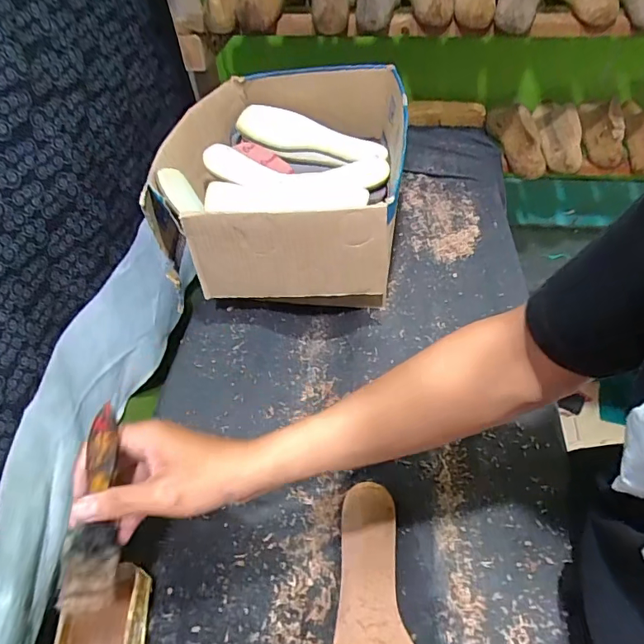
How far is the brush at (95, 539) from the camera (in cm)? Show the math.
Edge pixels: (108, 403), (73, 615)
Actual span parallel to the image plane ≈ 16.1 cm
Apparent span = √((108 − 73)² + (615 − 403)²) = 215 px
Focal length ≈ 460 px
Distance from the camera = focal length × actual span ÷ apparent span = 460 × 16.1 ÷ 215 = 34.4 cm
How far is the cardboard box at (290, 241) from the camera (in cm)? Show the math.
Edge pixels: (144, 186), (400, 184)
Actual span parallel to the image plane ≈ 36.5 cm
Apparent span = √((400 − 144)² + (186 − 184)²) = 256 px
Distance from the camera = focal length × actual span ÷ apparent span = 460 × 36.5 ÷ 256 = 65.6 cm
